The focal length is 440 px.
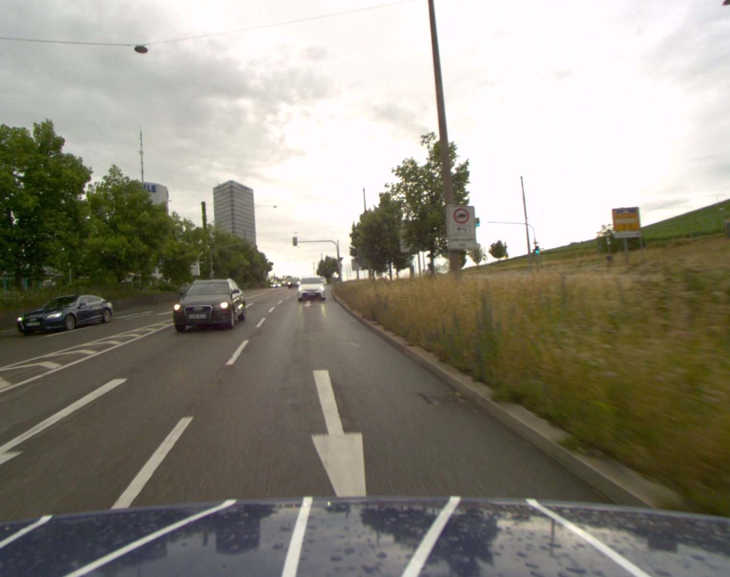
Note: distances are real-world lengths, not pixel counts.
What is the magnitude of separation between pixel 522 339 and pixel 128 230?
2819 cm

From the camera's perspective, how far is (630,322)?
6756 millimetres

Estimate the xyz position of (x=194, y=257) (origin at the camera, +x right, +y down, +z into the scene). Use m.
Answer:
(-15.99, -2.81, 38.52)

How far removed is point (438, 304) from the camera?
1204 cm

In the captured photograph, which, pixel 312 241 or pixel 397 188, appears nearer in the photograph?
pixel 397 188

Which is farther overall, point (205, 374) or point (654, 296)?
point (205, 374)

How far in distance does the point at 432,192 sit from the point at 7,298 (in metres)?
20.7

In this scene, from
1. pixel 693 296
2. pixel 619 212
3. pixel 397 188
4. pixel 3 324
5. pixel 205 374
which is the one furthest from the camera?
pixel 619 212

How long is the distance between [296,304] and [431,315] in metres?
14.9

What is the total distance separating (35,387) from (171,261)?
3460cm

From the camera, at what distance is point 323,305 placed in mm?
23389

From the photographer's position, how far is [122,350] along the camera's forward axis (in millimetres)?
10241

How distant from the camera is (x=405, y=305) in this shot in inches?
511

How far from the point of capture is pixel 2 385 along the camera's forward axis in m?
6.84

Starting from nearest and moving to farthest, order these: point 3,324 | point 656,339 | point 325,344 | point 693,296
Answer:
1. point 656,339
2. point 693,296
3. point 325,344
4. point 3,324

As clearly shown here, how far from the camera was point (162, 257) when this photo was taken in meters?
38.9

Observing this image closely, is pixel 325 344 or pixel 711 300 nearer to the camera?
pixel 711 300

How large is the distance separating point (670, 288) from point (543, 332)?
1736 millimetres

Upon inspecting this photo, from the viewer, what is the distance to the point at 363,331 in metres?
12.7

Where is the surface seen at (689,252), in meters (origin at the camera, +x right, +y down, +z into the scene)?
(29.14, -3.38, 44.24)

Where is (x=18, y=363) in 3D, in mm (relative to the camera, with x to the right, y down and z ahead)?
(-8040, 1732, 9122)

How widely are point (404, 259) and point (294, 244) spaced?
15882 millimetres

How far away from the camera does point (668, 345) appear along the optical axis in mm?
5622
